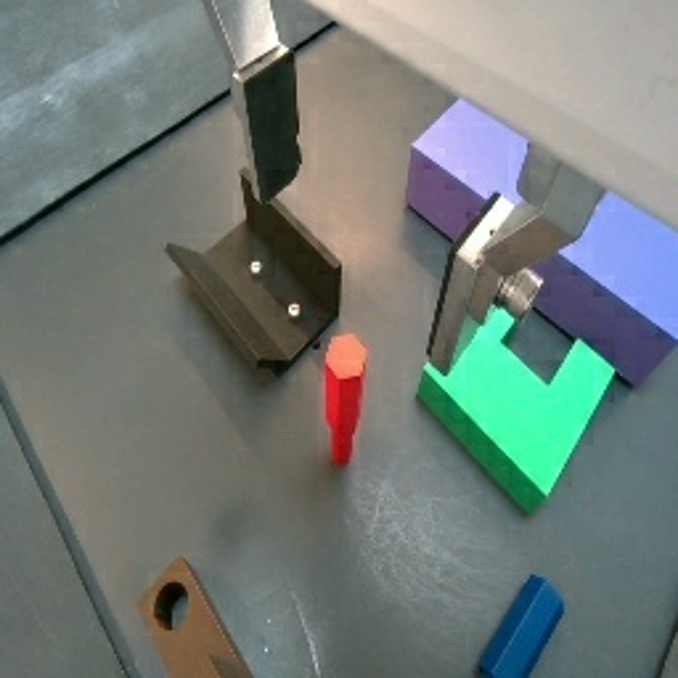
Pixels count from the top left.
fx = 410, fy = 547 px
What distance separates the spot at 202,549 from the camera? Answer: 27.3 centimetres
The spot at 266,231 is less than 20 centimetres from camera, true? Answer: no
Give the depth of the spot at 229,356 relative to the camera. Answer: 33.7 centimetres
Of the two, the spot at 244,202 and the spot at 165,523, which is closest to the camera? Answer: the spot at 165,523
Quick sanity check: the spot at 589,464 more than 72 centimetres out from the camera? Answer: no
